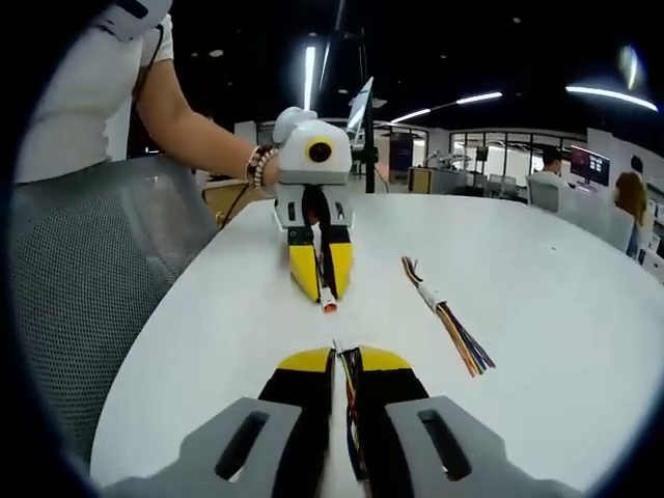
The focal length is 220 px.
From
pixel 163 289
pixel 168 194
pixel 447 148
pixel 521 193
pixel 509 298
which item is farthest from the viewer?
pixel 447 148

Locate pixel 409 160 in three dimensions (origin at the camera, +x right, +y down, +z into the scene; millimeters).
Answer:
(1924, -2579, 5503)

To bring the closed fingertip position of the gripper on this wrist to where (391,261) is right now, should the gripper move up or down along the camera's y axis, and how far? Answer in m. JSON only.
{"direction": "up", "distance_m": 0.046}

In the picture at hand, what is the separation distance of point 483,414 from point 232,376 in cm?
14.3

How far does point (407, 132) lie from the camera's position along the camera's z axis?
5.416 metres

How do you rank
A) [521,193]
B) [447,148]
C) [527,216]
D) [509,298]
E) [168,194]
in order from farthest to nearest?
[447,148] > [521,193] > [527,216] > [168,194] > [509,298]

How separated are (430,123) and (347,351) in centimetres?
703.2

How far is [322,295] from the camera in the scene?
0.175 meters

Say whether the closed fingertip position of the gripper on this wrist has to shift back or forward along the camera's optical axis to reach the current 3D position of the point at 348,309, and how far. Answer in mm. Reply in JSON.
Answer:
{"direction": "forward", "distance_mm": 39}

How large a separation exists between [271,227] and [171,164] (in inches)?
8.72

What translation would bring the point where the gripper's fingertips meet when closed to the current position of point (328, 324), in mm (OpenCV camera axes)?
(-20, -5, 24)

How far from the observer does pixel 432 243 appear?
0.292 metres

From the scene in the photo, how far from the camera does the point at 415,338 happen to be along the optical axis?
0.134 meters

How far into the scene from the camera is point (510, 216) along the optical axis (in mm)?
494

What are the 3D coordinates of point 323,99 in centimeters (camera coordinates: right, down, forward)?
(-42.3, -389.5, 455.0)

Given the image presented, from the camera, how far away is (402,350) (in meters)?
0.126

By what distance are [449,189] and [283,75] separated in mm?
4455

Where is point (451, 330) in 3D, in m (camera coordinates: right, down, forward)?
(0.079, 0.055, 0.135)

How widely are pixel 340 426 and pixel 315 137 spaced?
22.2 cm

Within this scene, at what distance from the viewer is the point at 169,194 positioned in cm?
26.0

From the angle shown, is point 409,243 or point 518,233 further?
point 518,233

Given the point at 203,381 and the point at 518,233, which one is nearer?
the point at 203,381

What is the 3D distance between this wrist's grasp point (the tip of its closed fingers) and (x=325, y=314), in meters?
0.041

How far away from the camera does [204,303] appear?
0.546 ft

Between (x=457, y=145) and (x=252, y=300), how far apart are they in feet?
23.486

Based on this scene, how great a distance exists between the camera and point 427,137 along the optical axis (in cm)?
540.4
